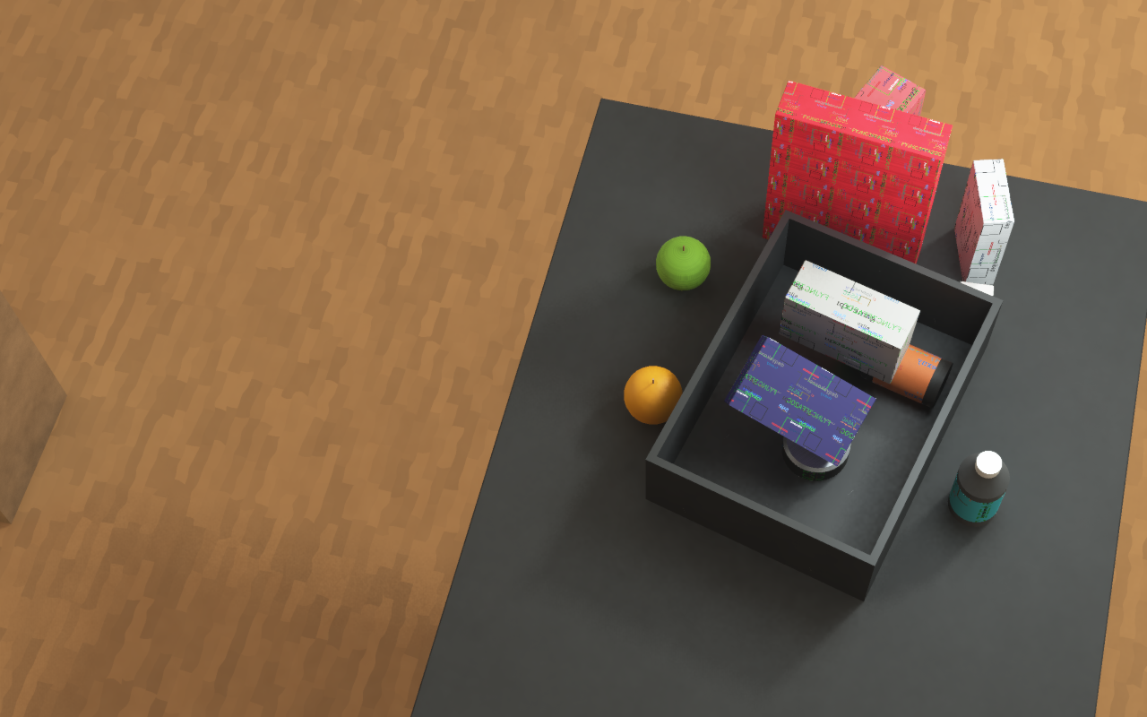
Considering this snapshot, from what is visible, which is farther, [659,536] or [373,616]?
[373,616]

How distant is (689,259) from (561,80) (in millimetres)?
1270

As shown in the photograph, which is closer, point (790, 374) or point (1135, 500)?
point (790, 374)

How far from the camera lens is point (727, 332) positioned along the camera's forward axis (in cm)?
225.8

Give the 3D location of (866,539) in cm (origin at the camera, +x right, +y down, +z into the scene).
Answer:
(36.4, 22.6, 223.8)

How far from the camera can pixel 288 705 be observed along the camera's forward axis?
297.4cm

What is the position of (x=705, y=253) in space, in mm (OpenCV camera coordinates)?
(175, -139, 2381)

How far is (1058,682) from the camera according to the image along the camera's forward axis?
2.147 m

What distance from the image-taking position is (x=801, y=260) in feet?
7.859

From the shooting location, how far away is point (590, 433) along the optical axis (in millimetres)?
2324

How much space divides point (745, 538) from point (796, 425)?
156 mm

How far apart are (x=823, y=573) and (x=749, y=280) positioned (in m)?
0.382

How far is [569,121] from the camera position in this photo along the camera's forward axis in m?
3.504

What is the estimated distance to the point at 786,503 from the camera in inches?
89.18

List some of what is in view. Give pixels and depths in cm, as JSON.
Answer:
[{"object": "box", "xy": [799, 400], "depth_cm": 218.8}]

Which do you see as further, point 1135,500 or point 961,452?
point 1135,500

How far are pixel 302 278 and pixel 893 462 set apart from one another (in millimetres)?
1438

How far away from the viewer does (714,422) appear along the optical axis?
232.2 centimetres
